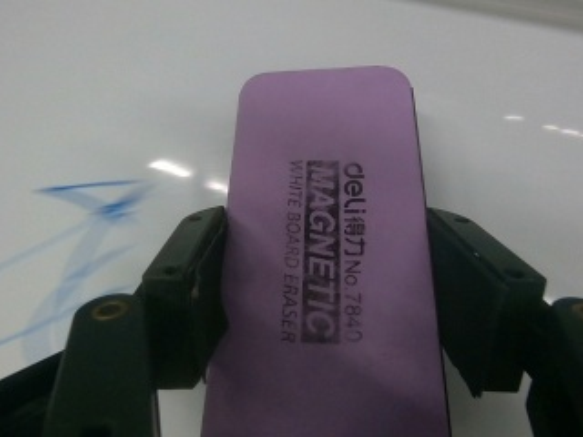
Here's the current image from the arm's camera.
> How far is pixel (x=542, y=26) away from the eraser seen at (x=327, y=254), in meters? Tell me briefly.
The real-world distance between pixel (x=542, y=26) and the eraser seen at (x=327, y=254) is approximately 0.143 m.
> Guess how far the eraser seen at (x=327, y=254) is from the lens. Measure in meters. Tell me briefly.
In this image, the depth of the eraser seen at (x=327, y=254) is roughly 0.086 m.
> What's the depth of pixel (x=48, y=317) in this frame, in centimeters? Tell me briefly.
Seen from the camera, pixel (x=48, y=317) lies at a depth of 12.5 cm.
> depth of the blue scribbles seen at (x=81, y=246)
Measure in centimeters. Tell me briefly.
The z-distance from the camera to the blue scribbles seen at (x=81, y=246) is 13.4 cm.
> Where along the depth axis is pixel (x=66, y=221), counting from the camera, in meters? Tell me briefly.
The camera sees pixel (x=66, y=221) at a depth of 0.138 m.
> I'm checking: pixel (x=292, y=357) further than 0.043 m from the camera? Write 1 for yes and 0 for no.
1
